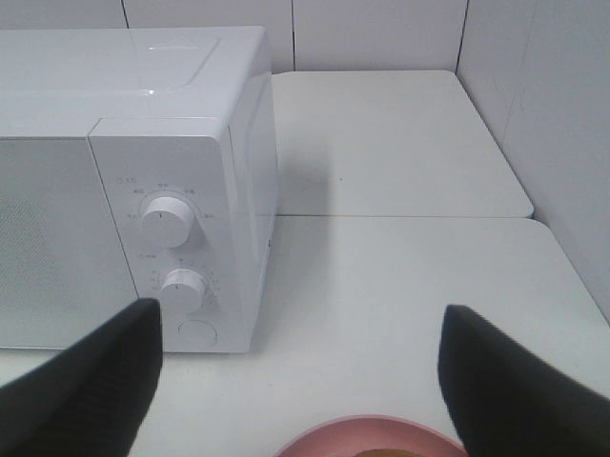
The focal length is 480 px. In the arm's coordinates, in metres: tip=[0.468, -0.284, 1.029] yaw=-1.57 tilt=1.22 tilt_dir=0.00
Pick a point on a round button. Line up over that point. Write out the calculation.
Round button: pixel (168, 218)
Where the gripper would land: below the image
Offset right in the image ≈ -0.098 m
Offset up in the image ≈ 0.197 m
Image right, in the arm's axes = (cos(yaw), sin(yaw)) = (cos(-1.57), sin(-1.57)) = (0.001, -1.000)
Image up, in the arm's axes = (-sin(yaw), cos(yaw)) = (1.000, 0.001)
Move = offset right * image right + offset up * image up = -0.098 * (0.001, -1.000) + 0.197 * (1.000, 0.001) = (0.197, 0.098) m
Target = tip + move = (0.468, -0.284) + (0.197, 0.098) = (0.665, -0.186) m
Length of the move = sqrt(0.197^2 + 0.098^2) = 0.220 m
Lined up before moving (within 0.02 m)? 0.220 >= 0.02, so no
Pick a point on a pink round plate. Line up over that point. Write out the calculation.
Pink round plate: pixel (344, 437)
Where the gripper would land: below the image
Offset right in the image ≈ 0.035 m
Offset up in the image ≈ 0.097 m
Image right, in the arm's axes = (cos(yaw), sin(yaw)) = (cos(-1.57), sin(-1.57)) = (0.001, -1.000)
Image up, in the arm's axes = (-sin(yaw), cos(yaw)) = (1.000, 0.001)
Move = offset right * image right + offset up * image up = 0.035 * (0.001, -1.000) + 0.097 * (1.000, 0.001) = (0.097, -0.035) m
Target = tip + move = (0.468, -0.284) + (0.097, -0.035) = (0.565, -0.319) m
Length of the move = sqrt(0.097^2 + (-0.035)^2) = 0.103 m
Lined up before moving (within 0.02 m)? 0.103 >= 0.02, so no
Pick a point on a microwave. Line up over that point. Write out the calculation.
Microwave: pixel (138, 159)
Where the gripper would land: below the image
Offset right in the image ≈ -0.115 m
Offset up in the image ≈ 0.216 m
Image right, in the arm's axes = (cos(yaw), sin(yaw)) = (cos(-1.57), sin(-1.57)) = (0.001, -1.000)
Image up, in the arm's axes = (-sin(yaw), cos(yaw)) = (1.000, 0.001)
Move = offset right * image right + offset up * image up = -0.115 * (0.001, -1.000) + 0.216 * (1.000, 0.001) = (0.216, 0.115) m
Target = tip + move = (0.468, -0.284) + (0.216, 0.115) = (0.684, -0.169) m
Length of the move = sqrt(0.216^2 + 0.115^2) = 0.245 m
Lined up before moving (within 0.02 m)? 0.245 >= 0.02, so no
